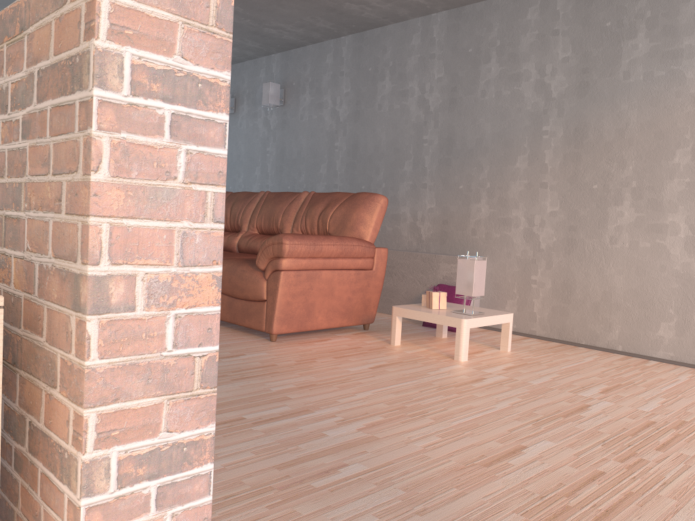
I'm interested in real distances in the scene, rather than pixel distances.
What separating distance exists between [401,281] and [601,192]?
66.0 inches

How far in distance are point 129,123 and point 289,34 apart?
17.2 feet

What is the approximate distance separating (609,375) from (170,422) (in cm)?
292

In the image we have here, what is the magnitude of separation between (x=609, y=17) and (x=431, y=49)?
143cm

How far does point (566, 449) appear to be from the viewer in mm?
2076

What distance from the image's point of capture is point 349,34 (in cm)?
555

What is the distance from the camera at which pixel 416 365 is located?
3.21 metres

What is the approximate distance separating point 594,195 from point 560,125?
0.55 m

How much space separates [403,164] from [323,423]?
3.28 m

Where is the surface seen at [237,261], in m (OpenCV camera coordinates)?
(-0.71, 0.01, 3.91)

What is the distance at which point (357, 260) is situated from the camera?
3.93 metres

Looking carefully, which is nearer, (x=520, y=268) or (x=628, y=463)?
(x=628, y=463)

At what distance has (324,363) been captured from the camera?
10.3 ft

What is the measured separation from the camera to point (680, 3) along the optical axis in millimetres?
3598

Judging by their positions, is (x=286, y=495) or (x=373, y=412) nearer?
(x=286, y=495)

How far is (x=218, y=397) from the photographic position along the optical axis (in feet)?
8.00

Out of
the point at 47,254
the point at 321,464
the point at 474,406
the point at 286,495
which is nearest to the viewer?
the point at 47,254

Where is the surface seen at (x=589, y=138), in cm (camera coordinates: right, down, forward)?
(160, -81, 399)

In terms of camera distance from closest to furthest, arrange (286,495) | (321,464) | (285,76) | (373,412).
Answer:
(286,495)
(321,464)
(373,412)
(285,76)

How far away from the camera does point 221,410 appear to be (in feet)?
7.47

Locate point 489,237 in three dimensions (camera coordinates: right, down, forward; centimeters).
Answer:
(106, -18, 453)

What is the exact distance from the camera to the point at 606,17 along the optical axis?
3.91 meters

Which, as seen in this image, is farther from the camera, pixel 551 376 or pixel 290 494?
pixel 551 376
